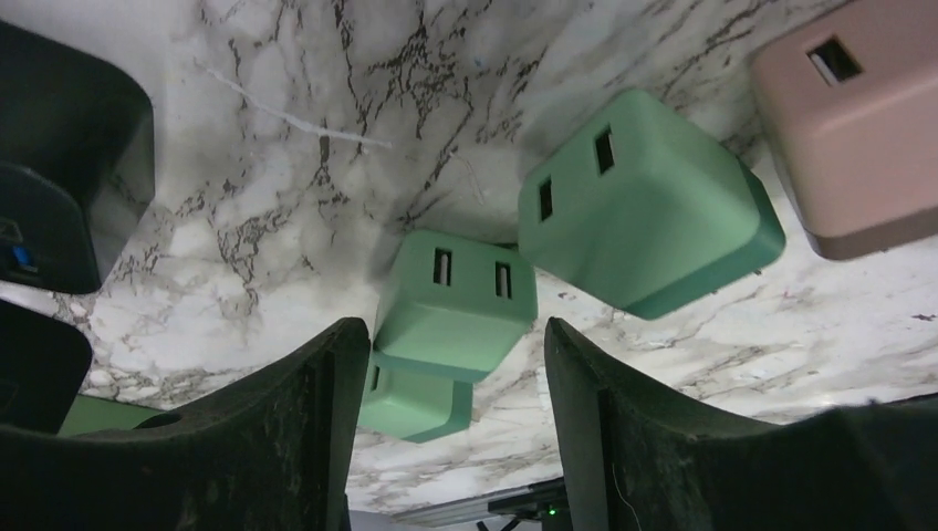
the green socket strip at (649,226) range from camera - 3.8 in
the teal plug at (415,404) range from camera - 7.6 in
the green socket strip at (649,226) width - 1.9 in
